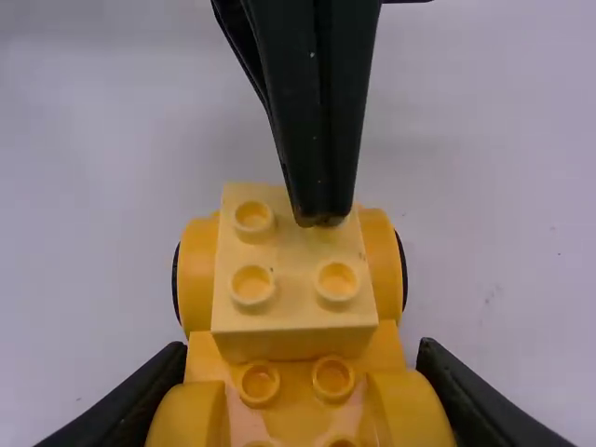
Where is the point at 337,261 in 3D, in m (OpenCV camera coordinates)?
(0.008, 0.007, 0.076)

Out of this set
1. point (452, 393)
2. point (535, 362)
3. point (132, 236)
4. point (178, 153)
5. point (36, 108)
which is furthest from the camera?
point (36, 108)

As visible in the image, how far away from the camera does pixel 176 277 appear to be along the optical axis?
0.294 feet

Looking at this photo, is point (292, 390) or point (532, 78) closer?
point (292, 390)

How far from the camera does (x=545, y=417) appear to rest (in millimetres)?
96

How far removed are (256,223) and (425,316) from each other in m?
0.064

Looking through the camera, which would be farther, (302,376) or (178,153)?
(178,153)

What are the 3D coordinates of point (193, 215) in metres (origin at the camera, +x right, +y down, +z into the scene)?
(-0.042, -0.005, 0.144)

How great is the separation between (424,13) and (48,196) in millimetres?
262

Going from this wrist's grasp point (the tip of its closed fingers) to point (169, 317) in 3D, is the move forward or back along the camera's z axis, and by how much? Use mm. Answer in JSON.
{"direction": "forward", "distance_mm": 22}

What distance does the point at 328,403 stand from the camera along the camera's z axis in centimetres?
7.7

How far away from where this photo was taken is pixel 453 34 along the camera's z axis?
236mm

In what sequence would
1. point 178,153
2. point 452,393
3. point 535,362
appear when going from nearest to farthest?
point 452,393, point 535,362, point 178,153

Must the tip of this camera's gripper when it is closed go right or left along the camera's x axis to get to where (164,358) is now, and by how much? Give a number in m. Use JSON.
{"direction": "left", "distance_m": 0.031}

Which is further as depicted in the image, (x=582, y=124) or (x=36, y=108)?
(x=36, y=108)

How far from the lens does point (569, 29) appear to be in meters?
0.237

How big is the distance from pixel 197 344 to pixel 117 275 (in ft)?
0.190

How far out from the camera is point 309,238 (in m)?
0.082

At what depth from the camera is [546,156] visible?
0.160 meters

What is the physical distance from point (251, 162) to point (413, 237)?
0.076 meters

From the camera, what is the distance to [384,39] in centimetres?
23.4

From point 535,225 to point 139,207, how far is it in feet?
0.504

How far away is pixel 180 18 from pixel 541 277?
10.97 inches

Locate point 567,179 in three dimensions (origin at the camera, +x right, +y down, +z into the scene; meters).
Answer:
(0.112, -0.020, 0.151)

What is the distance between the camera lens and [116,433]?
6.0cm

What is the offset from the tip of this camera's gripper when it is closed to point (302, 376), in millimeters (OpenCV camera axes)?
(0, -2, -15)

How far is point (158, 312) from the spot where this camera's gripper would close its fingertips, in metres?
0.052
